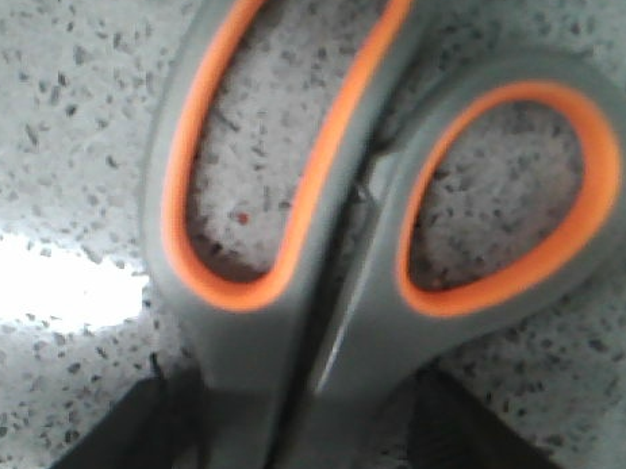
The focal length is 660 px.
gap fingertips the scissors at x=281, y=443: 5mm
